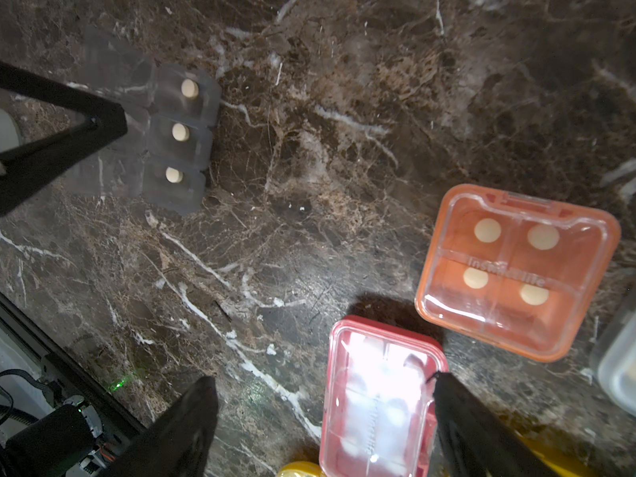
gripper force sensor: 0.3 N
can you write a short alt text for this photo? colorful pill cases and a clear tray of tablets sit on a dark marble-patterned surface.
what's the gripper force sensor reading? the gripper force sensor reads 0.3 N.
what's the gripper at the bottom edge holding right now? nothing that i can see
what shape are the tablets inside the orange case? round and flat
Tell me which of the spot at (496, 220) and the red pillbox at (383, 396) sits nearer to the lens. the spot at (496, 220)
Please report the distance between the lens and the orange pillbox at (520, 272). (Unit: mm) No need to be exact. 125 mm
